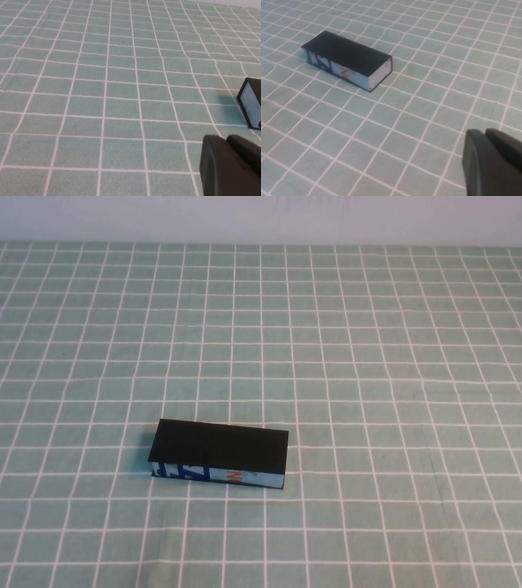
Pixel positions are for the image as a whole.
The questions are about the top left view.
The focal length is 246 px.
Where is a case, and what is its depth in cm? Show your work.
Position in the image: (251, 104)
Edges: (248, 77), (248, 127)
Apparent size = 127 - 77 = 50 px
True size ≈ 7.2 cm
Depth = focal length * true size / apparent size = 246 * 7.2 / 50 = 35.4 cm
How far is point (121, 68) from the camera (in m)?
0.411
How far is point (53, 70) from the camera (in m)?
0.387
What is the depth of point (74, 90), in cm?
35.4
